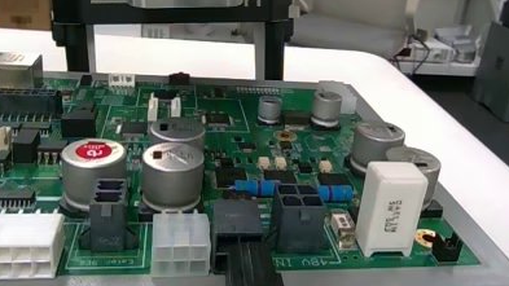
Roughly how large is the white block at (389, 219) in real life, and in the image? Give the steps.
Real span ≈ 2.4 cm
Edges: (383, 252), (400, 163)
Span in the image = √((400 - 383)² + (252 - 163)²) = 91 px
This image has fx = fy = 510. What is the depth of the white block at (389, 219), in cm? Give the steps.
Depth = focal length · real span / span in the image = 510 · 2.4 / 91 = 13.5 cm
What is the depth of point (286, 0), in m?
0.270
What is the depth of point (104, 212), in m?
0.124
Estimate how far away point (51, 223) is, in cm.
12.2
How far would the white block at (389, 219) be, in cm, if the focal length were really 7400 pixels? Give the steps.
Depth = focal length · real span / span in the image = 7400 · 2.4 / 91 = 195.2 cm
